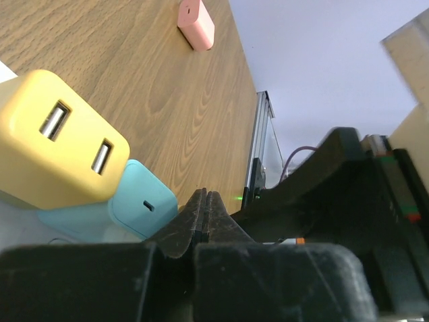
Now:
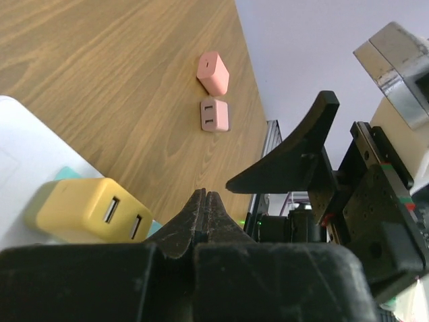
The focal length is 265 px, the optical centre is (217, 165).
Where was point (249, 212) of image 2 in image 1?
[247, 186]
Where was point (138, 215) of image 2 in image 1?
[107, 141]
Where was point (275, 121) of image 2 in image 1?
[264, 92]
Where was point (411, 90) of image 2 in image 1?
out of view
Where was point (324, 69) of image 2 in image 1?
[315, 28]
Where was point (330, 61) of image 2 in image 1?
[321, 18]
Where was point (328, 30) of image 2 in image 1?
out of view
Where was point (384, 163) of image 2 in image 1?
moved
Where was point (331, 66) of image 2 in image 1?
[322, 24]
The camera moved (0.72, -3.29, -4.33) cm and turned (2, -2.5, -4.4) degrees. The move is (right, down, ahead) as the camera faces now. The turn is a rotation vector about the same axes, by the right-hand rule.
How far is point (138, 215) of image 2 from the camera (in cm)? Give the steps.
In image 1: (107, 141)
Lens distortion: small
Corrected for the turn = (107, 141) rotated by (-2, 2.5, 4.4) degrees = (122, 143)
Disparity in y = 143 − 215 = -72 px
Pixels from centre = 143 − 165 = -22 px
Depth = (focal length × move down − pixels from centre × move ahead) ÷ disparity = (265 × (-3.29) − (-22) × (-4.33)) ÷ (-72) = (-871.85 − 95.26) ÷ (-72) = -967.11 ÷ (-72) = 13.4 cm
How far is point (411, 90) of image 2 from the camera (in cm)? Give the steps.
In image 1: out of view, so can't triangulate
Depth ≈ 11.2 cm
